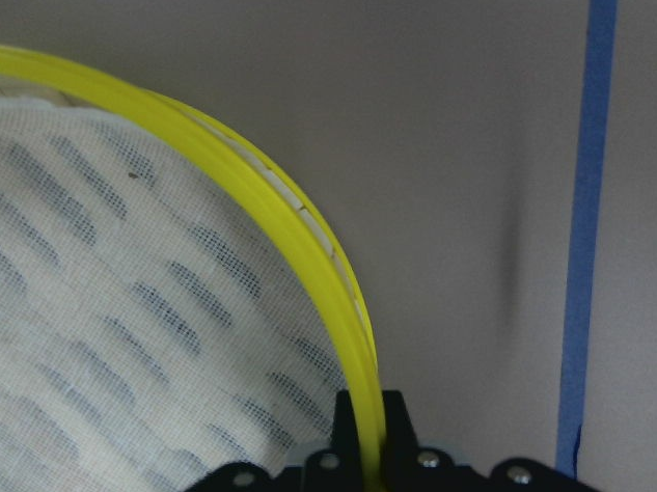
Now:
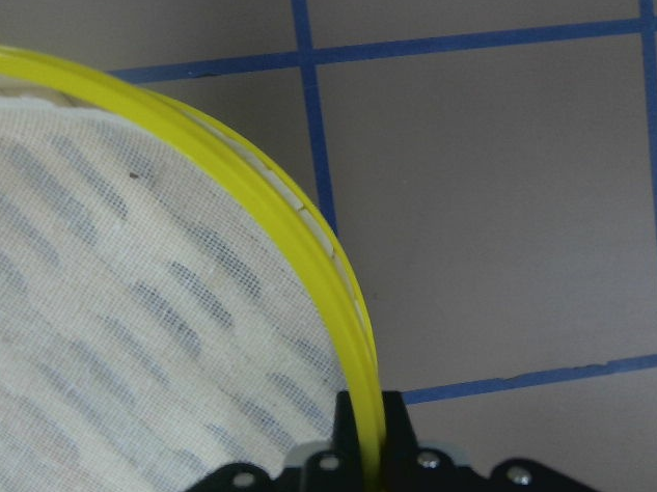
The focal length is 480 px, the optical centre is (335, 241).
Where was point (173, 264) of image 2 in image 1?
moved
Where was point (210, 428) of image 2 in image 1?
moved
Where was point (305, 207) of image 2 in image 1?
moved
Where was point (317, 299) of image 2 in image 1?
moved
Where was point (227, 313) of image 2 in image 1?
moved
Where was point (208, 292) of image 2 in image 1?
moved
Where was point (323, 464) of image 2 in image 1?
on the gripper
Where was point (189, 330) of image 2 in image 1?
moved
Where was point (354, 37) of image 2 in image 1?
out of view
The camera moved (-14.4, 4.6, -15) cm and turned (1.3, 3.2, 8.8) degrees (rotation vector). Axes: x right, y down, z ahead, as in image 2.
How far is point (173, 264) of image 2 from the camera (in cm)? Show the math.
Match in image 1: it moved, so can't triangulate
Depth by eye ≈ 15.3 cm
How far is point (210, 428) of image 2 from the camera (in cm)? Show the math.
Match in image 1: it moved, so can't triangulate
Depth by eye ≈ 16.7 cm
